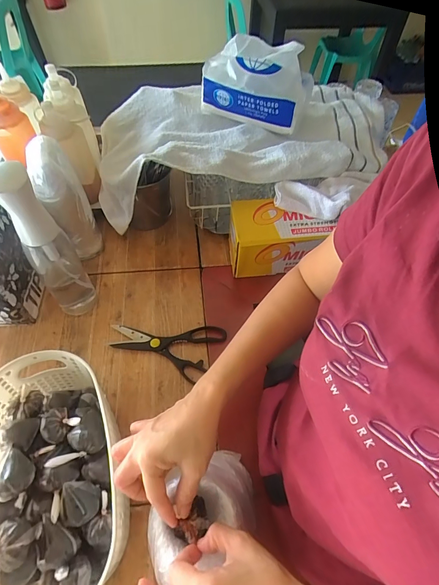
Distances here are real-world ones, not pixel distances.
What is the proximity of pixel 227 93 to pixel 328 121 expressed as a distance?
22.8 cm

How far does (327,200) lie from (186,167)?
0.26m

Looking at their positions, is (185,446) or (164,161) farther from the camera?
(164,161)

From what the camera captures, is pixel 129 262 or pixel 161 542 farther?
pixel 129 262

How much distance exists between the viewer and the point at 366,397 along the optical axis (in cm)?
22.3

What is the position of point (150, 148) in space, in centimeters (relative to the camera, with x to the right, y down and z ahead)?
(-13.7, -28.5, 65.3)

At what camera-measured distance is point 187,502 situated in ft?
1.09

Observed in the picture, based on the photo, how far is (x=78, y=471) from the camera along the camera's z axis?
39.7cm

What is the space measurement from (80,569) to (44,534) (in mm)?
60

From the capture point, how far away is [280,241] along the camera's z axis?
0.59m

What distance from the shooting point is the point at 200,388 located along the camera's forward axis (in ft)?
1.12

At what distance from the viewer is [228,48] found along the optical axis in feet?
2.06

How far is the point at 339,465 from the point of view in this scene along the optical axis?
9.29 inches

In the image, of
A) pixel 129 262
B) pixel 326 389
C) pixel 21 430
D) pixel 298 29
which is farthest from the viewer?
pixel 298 29

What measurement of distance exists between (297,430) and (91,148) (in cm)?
72.8

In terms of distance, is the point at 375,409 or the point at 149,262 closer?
the point at 375,409

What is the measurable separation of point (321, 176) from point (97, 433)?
1.913 ft

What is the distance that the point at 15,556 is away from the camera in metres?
0.33

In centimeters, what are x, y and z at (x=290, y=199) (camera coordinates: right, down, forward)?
(13.1, -17.2, 60.6)

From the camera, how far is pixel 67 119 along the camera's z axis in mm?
652

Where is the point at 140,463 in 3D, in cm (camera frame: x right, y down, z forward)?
(-7.5, 16.1, 31.1)

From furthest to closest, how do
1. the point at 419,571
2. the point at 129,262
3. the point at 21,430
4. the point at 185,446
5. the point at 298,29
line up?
the point at 298,29 → the point at 129,262 → the point at 21,430 → the point at 185,446 → the point at 419,571

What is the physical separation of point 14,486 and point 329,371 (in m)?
0.36
